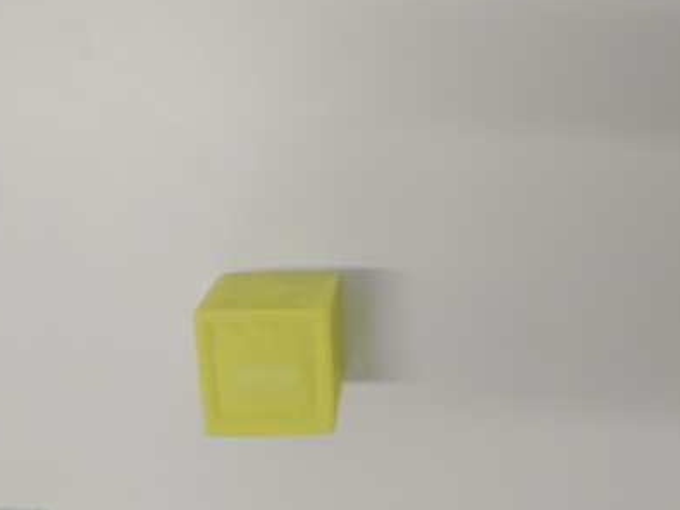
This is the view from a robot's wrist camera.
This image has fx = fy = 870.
Prompt: Range to point <582, 14>? Answer in inches. Format: JSON
Response: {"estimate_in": 14.3}

Prompt: I'd like the distance from the camera to point <668, 428>. Answer in inches. Format: JSON
Response: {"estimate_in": 15.6}

Prompt: Between point <386, 503> and point <61, 290>, what's the distance? Answer in inches. Format: JSON
Response: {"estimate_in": 7.1}

Prompt: What depth does the camera see point <584, 33> at? Answer in inches. Format: JSON
Response: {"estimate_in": 14.4}

